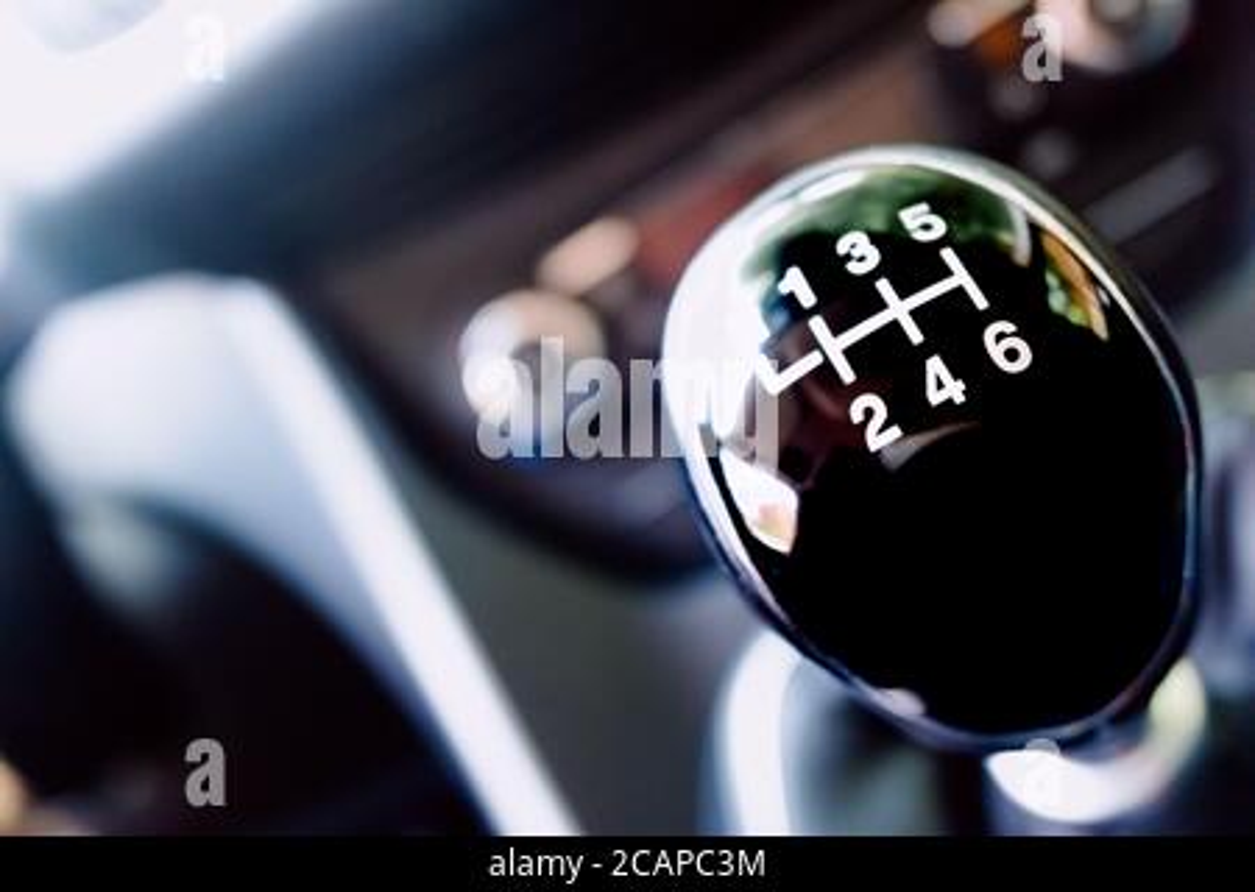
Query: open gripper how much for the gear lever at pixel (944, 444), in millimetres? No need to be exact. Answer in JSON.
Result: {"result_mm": 57}
